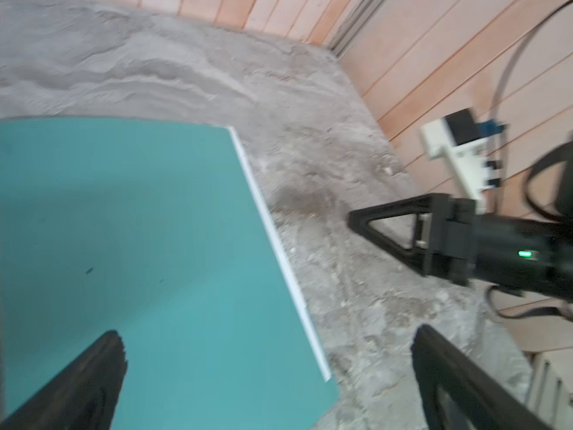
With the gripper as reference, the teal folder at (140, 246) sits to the left.
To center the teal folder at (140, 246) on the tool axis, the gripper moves 11 centimetres left and 9 centimetres down.
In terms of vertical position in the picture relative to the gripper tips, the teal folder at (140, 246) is further up.
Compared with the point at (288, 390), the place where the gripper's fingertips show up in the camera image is higher.
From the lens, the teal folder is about 27 centimetres away.
